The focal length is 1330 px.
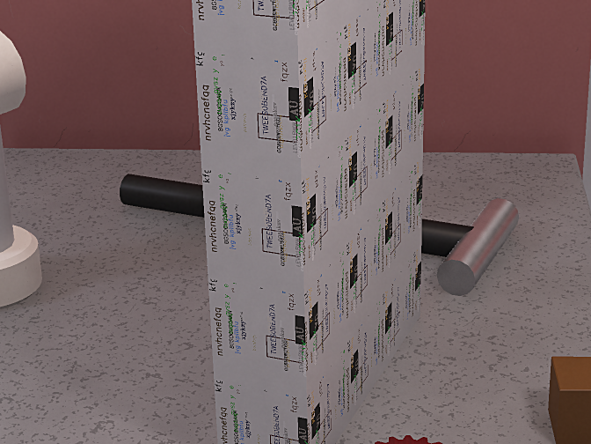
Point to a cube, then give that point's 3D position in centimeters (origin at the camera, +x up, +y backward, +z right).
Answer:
[587,400], at (-9.6, -71.7, 15.8)

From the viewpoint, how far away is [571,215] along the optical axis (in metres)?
1.009

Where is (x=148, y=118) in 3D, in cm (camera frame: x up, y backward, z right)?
(9.1, -117.2, -13.0)

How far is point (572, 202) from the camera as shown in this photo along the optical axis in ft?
3.386

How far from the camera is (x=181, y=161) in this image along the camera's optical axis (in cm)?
113.1

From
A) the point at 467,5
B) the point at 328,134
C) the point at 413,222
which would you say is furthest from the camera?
the point at 467,5

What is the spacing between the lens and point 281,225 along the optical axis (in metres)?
0.646

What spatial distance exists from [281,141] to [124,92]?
56.1 cm

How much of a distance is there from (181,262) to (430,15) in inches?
12.67

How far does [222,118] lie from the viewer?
63.5 cm

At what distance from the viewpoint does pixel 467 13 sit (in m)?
1.107

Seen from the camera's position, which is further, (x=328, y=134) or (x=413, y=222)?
(x=413, y=222)

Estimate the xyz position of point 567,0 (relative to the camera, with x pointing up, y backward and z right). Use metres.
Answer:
(0.183, -1.095, 0.225)

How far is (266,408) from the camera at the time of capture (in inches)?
27.34

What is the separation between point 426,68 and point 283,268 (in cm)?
51.3

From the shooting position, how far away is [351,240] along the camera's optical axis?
28.12 inches

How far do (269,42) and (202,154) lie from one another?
0.071m
